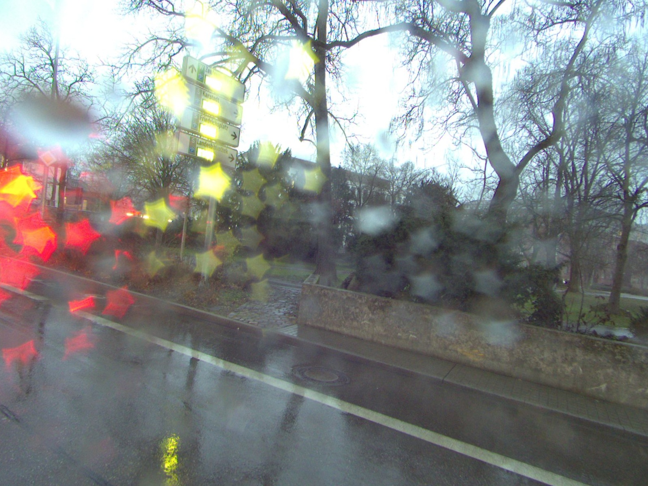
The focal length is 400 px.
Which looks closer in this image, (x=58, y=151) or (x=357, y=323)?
(x=357, y=323)

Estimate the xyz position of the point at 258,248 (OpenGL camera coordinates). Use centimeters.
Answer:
(-562, -44, -3415)

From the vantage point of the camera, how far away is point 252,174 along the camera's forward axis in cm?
3270

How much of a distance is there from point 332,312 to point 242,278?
5202 millimetres

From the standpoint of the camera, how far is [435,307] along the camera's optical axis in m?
7.52

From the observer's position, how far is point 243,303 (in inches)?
369

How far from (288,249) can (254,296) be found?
25485 mm

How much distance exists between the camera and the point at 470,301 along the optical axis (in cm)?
732

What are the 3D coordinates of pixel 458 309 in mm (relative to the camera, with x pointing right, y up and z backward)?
(2500, -1191, -7509)

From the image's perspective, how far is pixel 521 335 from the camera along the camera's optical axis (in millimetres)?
5901

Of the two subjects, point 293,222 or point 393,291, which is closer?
point 393,291

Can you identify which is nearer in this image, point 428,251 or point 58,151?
point 428,251

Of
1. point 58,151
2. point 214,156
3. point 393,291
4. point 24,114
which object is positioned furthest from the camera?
point 24,114

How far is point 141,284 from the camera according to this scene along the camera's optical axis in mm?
9867

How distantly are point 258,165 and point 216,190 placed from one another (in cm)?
390

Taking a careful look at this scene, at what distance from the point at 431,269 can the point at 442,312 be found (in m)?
1.35

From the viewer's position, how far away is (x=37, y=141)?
44.2 ft

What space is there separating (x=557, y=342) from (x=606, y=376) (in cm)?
67

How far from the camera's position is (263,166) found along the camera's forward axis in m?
31.3

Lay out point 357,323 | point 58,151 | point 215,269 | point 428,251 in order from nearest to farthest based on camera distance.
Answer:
point 357,323
point 428,251
point 215,269
point 58,151

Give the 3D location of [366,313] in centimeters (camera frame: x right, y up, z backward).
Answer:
(76, -121, -712)

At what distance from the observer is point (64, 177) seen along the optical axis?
57.1 ft

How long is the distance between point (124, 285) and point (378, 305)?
663 cm
